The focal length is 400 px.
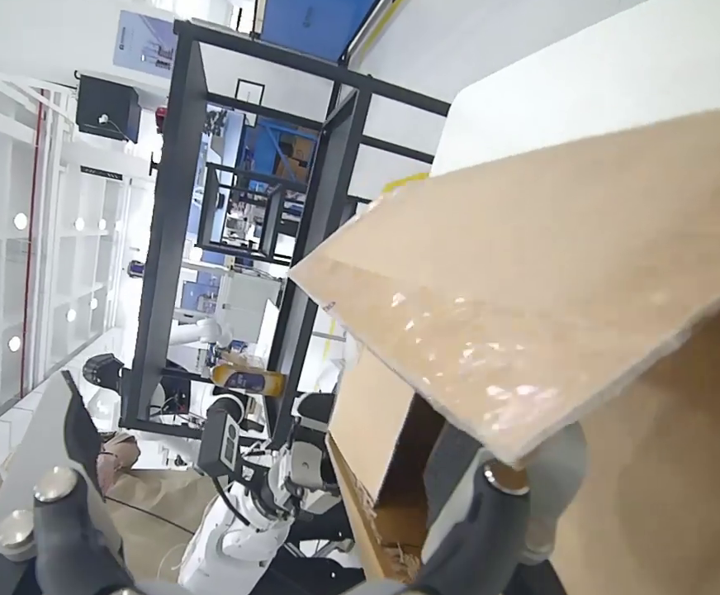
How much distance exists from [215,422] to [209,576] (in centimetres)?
26.3

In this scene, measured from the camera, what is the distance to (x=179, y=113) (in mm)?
705

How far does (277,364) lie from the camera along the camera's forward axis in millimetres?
1095

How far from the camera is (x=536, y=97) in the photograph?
476 millimetres

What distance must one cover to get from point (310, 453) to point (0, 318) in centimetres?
603.7

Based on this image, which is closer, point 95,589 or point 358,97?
point 95,589

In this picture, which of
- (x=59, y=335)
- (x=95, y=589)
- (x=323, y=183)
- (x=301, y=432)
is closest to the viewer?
(x=95, y=589)

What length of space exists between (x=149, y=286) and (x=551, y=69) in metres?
0.700

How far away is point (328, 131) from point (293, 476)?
875mm

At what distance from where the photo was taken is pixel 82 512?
0.204 feet

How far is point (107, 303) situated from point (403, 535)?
6.353 metres

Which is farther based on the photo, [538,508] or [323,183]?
[323,183]

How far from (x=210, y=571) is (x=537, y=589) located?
0.579m

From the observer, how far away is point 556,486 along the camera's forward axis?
79 mm

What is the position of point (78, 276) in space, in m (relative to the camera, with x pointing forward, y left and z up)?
(5.127, 4.009, 0.291)

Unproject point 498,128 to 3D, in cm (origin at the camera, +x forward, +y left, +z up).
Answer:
(53.4, -17.0, 20.6)

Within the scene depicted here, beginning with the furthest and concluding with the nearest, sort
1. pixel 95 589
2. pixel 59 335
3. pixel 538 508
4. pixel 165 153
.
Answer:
pixel 59 335, pixel 165 153, pixel 538 508, pixel 95 589

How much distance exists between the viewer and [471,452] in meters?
0.084

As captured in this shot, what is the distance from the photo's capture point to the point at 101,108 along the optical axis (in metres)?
3.492

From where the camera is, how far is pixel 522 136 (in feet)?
1.590

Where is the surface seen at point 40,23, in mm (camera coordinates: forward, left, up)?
(3108, 2783, 2458)

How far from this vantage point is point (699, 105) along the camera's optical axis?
29.5 cm
